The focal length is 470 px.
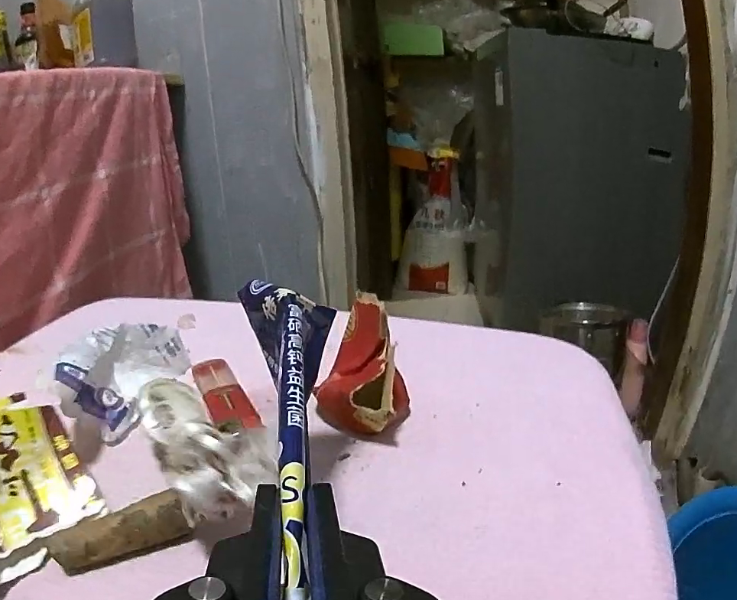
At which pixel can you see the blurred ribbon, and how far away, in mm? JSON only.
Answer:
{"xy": [208, 462], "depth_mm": 145}

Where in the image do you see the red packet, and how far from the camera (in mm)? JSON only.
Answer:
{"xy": [365, 378], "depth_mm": 217}

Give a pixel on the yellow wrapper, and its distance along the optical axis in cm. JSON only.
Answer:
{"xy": [9, 477], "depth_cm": 13.2}

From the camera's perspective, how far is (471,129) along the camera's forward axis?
1514mm

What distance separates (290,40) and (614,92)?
0.76m

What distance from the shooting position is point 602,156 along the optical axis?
1.00m

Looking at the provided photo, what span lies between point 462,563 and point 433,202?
1570 millimetres

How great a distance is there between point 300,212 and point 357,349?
0.55m

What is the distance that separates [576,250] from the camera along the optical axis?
3.559 ft

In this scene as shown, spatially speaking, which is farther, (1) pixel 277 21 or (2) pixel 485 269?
(2) pixel 485 269

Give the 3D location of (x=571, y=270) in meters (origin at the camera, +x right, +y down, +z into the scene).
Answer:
(0.510, -0.088, 1.103)

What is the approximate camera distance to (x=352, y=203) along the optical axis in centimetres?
79.5

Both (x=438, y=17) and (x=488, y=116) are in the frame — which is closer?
(x=488, y=116)

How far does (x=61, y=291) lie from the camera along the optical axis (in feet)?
1.41

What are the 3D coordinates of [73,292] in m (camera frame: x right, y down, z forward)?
(-0.324, -0.018, 0.451)

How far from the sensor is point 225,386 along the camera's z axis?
0.24 metres

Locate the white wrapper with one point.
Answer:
[116, 363]

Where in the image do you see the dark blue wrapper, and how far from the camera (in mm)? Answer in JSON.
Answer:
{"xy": [292, 386], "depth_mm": 133}

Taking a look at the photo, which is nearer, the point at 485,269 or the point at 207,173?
the point at 207,173

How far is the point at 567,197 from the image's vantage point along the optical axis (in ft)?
3.43

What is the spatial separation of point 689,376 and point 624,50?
2.442 ft

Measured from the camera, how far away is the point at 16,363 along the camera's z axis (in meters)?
0.28
